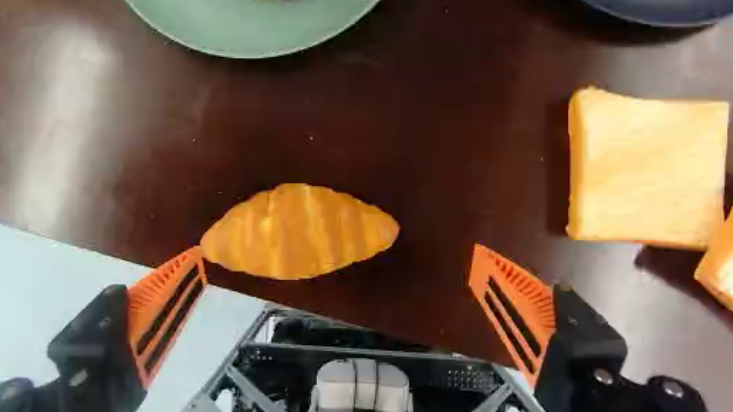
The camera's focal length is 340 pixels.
**Which way should a virtual pan shift the view, right or left, so that the green plate seen at x=189, y=4 drifts toward the edge?**
right

**Because of the green plate seen at x=189, y=4, which side of the frame is the risky lane, left or right?**
left

